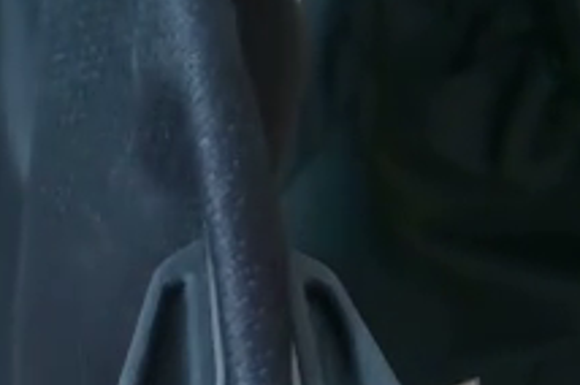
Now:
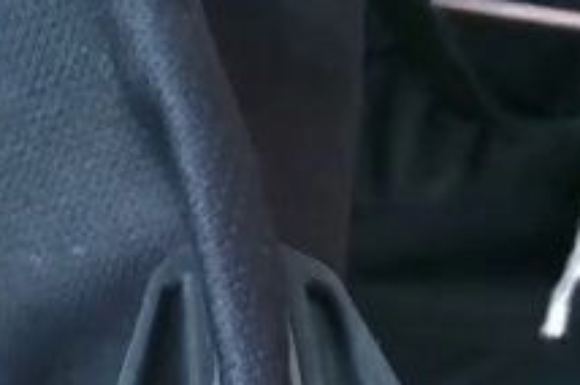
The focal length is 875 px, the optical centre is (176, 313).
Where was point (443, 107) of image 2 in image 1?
[567, 97]
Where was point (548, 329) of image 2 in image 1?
out of view
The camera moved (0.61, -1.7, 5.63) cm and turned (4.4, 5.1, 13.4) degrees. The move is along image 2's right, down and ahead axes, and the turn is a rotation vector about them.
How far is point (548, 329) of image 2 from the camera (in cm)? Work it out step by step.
In image 1: out of view, so can't triangulate
Depth by eye: about 52.0 cm
